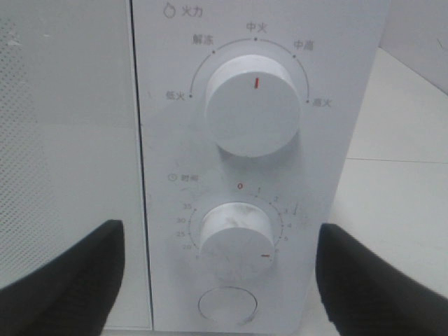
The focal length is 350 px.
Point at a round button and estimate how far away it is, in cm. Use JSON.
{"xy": [228, 306], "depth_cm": 21.2}
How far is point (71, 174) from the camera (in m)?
0.165
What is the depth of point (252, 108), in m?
0.130
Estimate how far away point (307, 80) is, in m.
0.142
